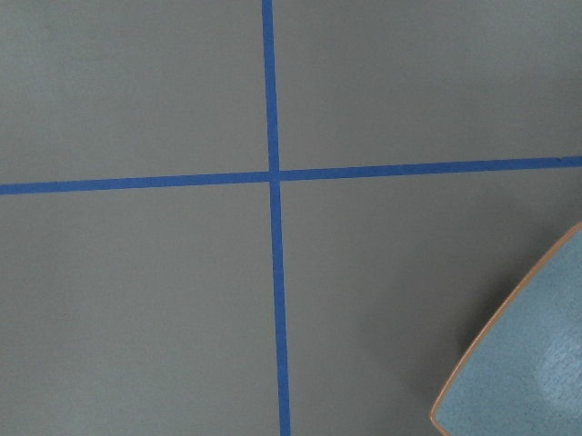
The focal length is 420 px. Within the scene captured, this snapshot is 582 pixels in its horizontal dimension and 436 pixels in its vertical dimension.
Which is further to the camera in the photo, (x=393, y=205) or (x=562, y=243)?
(x=393, y=205)

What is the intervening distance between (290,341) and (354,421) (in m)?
0.095

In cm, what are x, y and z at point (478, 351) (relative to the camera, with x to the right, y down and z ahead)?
(14.8, 10.4, 33.3)

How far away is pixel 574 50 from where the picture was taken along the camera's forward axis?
15.61 inches

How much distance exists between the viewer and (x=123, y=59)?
40.9 centimetres

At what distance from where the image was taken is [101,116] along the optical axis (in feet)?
1.339

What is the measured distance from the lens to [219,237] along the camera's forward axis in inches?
15.83

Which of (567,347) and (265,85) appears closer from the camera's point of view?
(567,347)

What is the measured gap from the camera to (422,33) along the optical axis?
1.316 feet

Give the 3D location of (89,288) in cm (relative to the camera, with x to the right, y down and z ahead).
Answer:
(-19.3, 6.6, 40.5)

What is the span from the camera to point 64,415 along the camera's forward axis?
15.88 inches

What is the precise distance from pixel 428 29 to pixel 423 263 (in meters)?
0.223

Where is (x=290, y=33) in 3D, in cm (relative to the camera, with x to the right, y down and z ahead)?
(0.0, -17.9, 40.5)

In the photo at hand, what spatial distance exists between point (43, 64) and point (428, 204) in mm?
397

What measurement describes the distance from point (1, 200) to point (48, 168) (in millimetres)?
56

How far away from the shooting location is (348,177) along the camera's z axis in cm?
40.0

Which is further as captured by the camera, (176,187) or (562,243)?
(176,187)

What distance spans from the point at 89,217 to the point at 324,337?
25.2 cm

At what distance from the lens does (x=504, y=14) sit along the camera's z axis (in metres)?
0.399

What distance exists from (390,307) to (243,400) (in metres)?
0.164

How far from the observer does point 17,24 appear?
1.354 ft
